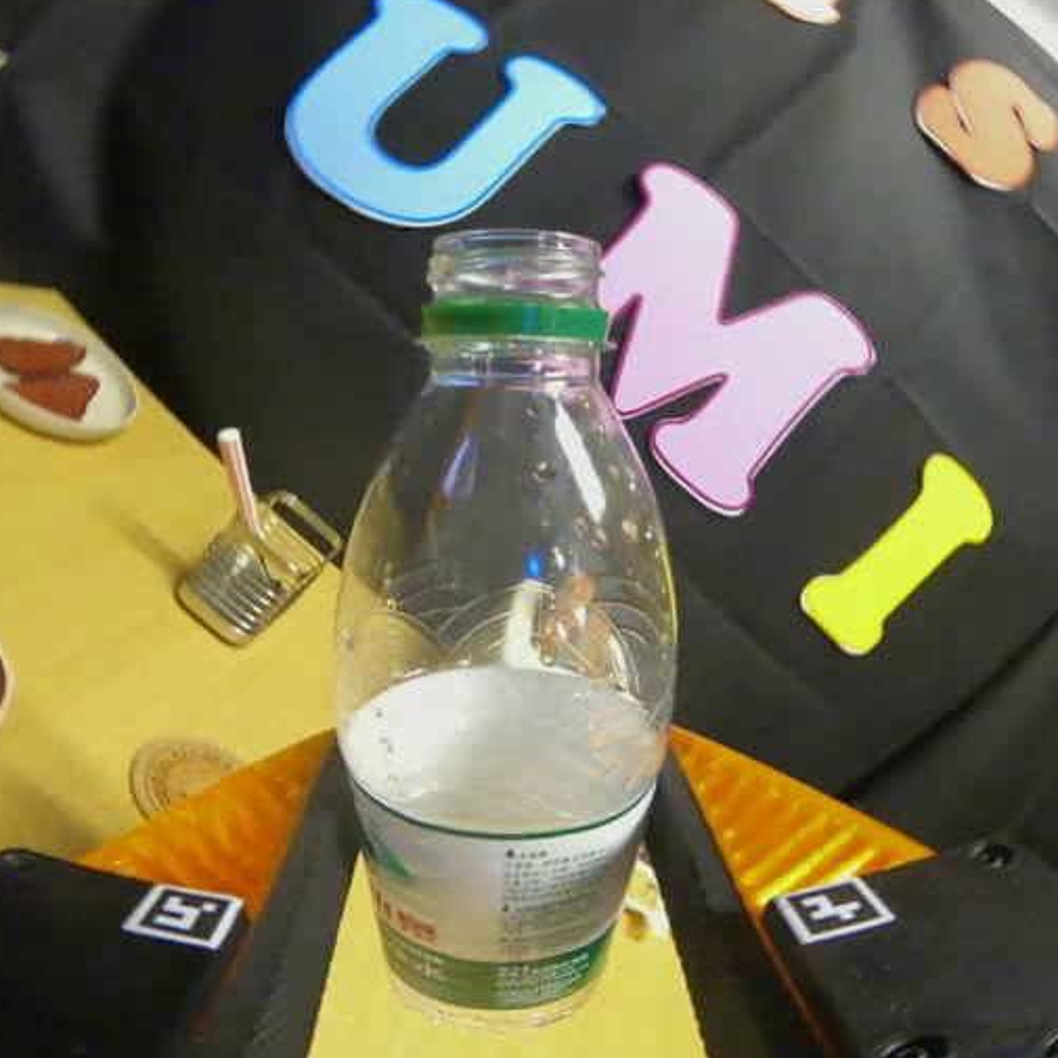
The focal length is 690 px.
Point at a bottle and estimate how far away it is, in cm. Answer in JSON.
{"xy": [501, 684], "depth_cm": 10.0}
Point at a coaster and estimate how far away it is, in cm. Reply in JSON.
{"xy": [177, 763], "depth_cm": 31.4}
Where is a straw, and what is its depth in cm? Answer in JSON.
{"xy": [231, 443], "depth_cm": 41.3}
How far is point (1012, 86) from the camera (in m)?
0.678
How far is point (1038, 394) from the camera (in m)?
0.716
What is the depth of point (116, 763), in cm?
29.1
